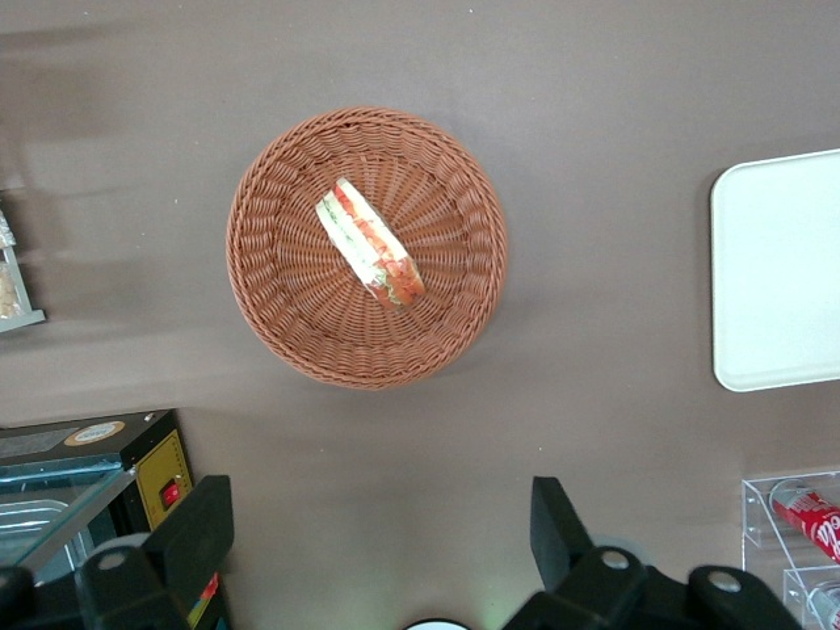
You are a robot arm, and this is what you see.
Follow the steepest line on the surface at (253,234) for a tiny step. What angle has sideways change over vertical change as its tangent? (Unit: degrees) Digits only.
27
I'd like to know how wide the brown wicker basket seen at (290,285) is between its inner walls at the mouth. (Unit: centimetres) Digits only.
27.4
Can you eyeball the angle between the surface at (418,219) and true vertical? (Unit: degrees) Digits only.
88
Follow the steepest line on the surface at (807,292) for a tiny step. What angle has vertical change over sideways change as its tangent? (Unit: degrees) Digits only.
0
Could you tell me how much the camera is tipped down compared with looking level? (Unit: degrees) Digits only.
77
